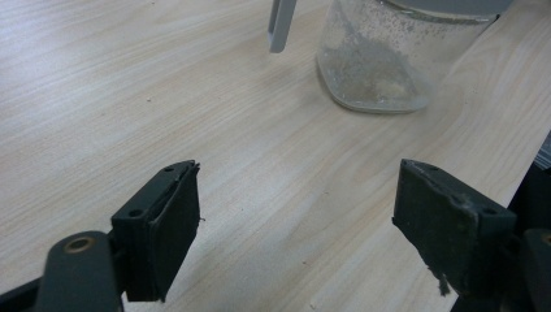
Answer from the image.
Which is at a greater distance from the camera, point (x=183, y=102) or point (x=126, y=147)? Point (x=183, y=102) is farther.
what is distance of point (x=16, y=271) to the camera I'd estimate 10.6 cm.
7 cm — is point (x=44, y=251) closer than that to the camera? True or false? false
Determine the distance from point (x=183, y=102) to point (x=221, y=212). Just about 7.2 cm.
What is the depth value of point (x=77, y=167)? Its depth is about 13.3 cm.
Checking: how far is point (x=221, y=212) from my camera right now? Approximately 13.0 cm.
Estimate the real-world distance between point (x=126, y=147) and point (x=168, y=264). Around 9.0 cm.
